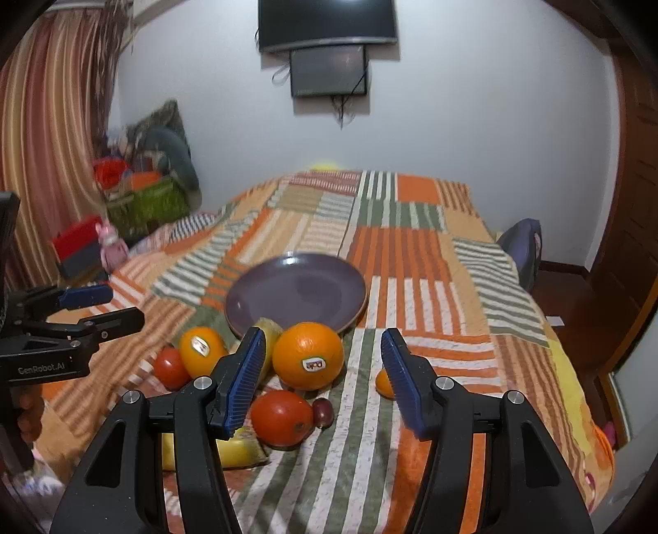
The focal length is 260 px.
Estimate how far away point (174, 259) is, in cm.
44.1
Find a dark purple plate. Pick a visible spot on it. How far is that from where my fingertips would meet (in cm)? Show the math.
Where the fingertips would meet: pixel (323, 342), depth ≈ 12.9 cm
Dark purple plate: pixel (293, 288), depth ≈ 36.5 cm
Forward = object depth − fingertip depth = 36.5 − 12.9 = 23.6 cm
Right of the fingertips ≈ -4.2 cm
Down from the fingertips ≈ -1.4 cm
Distance = √(forward² + right² + down²) = √(23.6² + (-4.2)² + (-1.4)²) = 24.0 cm
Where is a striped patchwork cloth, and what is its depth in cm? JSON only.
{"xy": [439, 280], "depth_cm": 35.3}
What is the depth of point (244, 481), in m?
0.14
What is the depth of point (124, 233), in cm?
127.5
